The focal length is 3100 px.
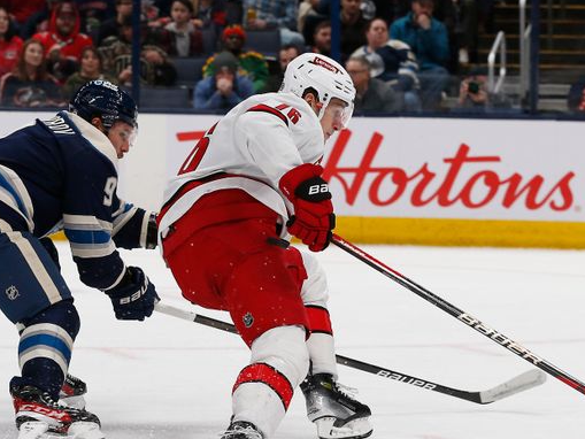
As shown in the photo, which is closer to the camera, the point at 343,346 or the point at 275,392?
the point at 275,392

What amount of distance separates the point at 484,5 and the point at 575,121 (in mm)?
1167

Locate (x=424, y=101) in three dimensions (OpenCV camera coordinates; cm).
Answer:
(80, -71, 1873)

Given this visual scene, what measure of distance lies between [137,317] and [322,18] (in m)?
10.7

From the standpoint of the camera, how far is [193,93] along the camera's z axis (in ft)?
62.5

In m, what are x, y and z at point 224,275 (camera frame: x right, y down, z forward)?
(-0.17, 0.14, 7.66)

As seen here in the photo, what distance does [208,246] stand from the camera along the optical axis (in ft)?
25.3

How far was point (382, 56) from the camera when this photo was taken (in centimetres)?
1896

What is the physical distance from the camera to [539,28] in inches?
742

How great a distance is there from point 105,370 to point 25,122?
8.64m

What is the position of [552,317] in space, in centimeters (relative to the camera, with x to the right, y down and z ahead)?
(111, 42, 1318)

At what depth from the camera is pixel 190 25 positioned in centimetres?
1949

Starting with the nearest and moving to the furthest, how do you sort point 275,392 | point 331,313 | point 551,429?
point 275,392
point 551,429
point 331,313

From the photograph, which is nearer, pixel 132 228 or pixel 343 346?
pixel 132 228

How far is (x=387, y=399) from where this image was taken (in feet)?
31.2

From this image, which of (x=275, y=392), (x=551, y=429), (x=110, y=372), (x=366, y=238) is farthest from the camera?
(x=366, y=238)

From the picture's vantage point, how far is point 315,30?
62.9 feet

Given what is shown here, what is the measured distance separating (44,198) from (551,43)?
10836mm

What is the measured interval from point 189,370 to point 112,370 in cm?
26

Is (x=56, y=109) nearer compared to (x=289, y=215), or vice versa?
(x=289, y=215)

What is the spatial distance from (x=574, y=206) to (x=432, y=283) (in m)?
3.33

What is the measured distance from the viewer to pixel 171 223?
7945 mm

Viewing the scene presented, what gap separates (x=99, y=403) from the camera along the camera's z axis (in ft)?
29.9
